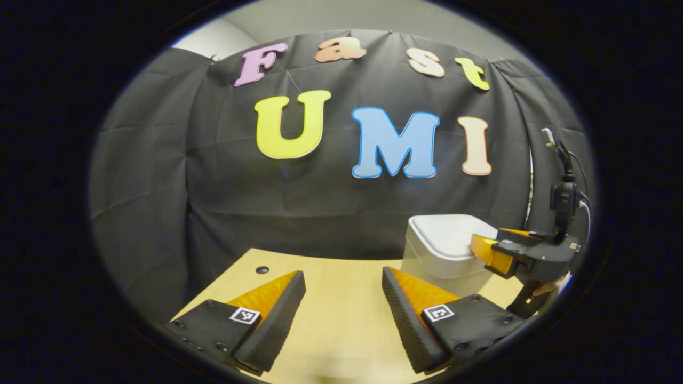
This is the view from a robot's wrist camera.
### Compared with point (420, 105), is the white bin at (443, 248) closer to the camera? (yes/no)
yes

### Determine whether point (406, 261) or point (258, 232) is closer to the camera.
point (406, 261)

### I want the one farther from the camera, point (248, 196) or point (341, 90).
point (248, 196)

### Estimate depth: point (311, 316).
36.8 centimetres

### How far into the scene is point (198, 220), counting from the camera?
73.2 centimetres

### How far apart, point to point, are the white bin at (443, 248) and point (198, 220)?
111.8 centimetres

### Please compute the straight-line distance between point (311, 316) and point (341, 90).
93.8 centimetres

